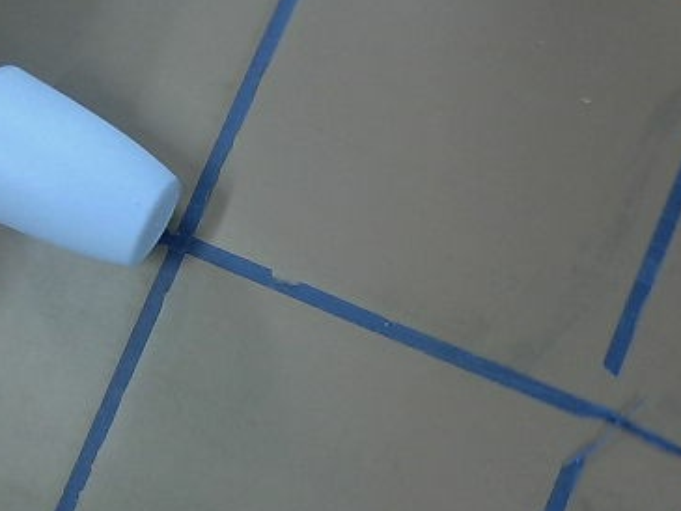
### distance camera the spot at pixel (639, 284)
0.469 meters

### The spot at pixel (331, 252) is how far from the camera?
0.482 meters

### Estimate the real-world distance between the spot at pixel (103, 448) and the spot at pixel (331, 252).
0.167 meters

